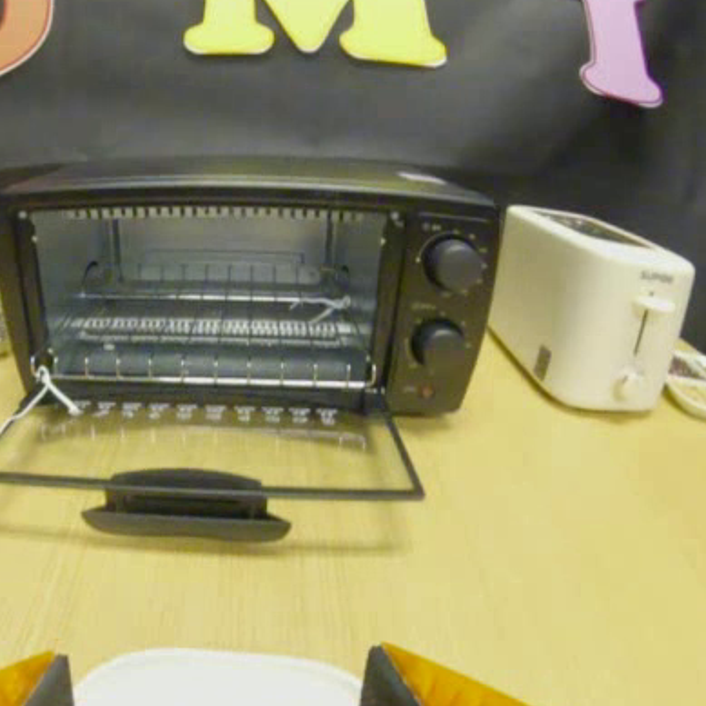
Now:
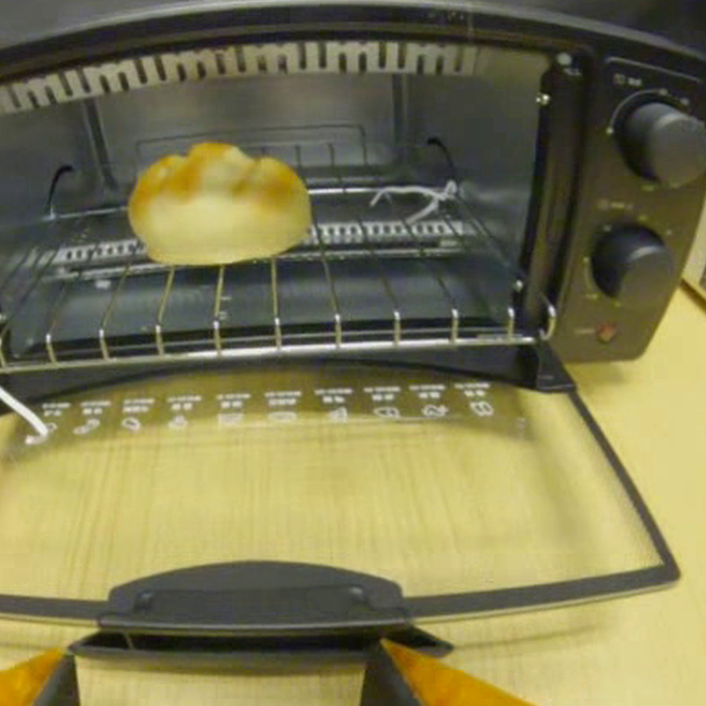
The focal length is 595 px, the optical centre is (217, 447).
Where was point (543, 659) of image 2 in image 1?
[355, 559]
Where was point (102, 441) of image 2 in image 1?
[102, 434]
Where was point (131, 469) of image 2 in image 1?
[119, 451]
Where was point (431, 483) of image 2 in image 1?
[299, 470]
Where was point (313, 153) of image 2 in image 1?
[262, 272]
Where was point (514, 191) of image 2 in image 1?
[373, 301]
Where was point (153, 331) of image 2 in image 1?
[147, 369]
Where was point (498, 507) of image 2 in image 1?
[339, 484]
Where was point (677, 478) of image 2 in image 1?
[475, 480]
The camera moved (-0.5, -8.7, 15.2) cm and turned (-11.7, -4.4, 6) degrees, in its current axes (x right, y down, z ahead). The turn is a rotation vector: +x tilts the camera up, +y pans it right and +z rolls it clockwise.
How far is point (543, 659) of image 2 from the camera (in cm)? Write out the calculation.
Match in image 1: (355, 559)
Lens distortion: too large to triangulate
Estimated depth ~ 16.8 cm
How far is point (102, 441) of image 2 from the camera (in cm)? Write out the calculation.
Match in image 1: (102, 434)
Lens distortion: small
With the camera's turn undone = (102, 434) rotated by (11.7, 4.4, -6) degrees = (140, 321)
Parallax in y = 321 - 441 = -120 px
Pixels from centre = 321 - 447 = -126 px
Depth = (focal length * move down - pixels from centre * move ahead) / parallax = (595 * (-8.7) - (-126) * 15.2) / (-120) = (-5176.5 - (-1915.2)) / (-120) = -3261.3 / (-120) = 27.2 cm
